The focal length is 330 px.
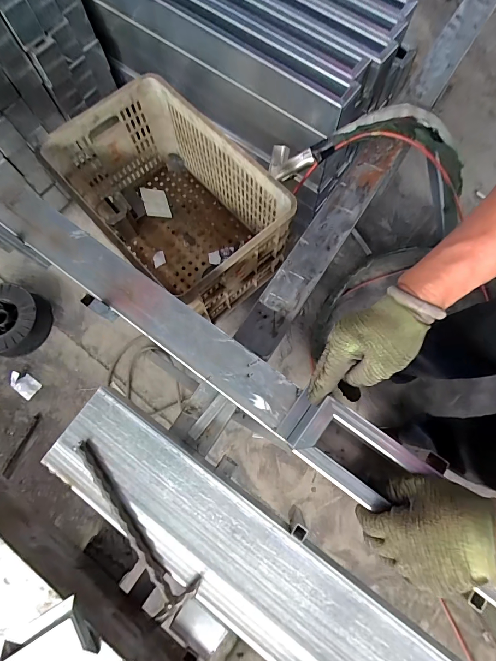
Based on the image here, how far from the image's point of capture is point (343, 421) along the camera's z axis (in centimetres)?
39.8

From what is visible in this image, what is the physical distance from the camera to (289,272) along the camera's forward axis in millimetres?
658

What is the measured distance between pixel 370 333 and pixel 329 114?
2.406 feet

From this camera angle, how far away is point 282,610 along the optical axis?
1.533ft

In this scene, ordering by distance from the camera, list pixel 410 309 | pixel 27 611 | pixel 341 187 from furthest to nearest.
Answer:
1. pixel 341 187
2. pixel 27 611
3. pixel 410 309

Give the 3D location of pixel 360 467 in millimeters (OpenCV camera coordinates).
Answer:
(164, 198, 475)

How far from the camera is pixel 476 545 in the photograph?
0.991 feet

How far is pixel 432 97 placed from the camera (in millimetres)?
772

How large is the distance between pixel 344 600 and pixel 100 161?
1060 mm

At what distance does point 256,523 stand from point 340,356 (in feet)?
0.985

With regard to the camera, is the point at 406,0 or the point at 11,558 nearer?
the point at 11,558

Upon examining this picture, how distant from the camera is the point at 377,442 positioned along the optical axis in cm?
39.0

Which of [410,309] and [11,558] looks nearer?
[410,309]

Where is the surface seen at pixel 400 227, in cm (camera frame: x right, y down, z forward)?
(65.4, -44.2, 139.7)

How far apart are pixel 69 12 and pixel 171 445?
122.3 centimetres

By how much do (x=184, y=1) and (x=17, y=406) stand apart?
4.391 feet

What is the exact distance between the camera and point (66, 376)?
4.050ft

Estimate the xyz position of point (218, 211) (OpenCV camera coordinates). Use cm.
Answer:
(-8.9, -36.5, 101.2)

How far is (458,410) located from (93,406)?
126.0cm

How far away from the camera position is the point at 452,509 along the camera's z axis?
0.317 m

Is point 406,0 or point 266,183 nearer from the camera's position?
point 266,183

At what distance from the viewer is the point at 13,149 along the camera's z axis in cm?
105.4

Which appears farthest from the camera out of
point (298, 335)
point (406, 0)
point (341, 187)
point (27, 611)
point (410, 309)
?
point (298, 335)
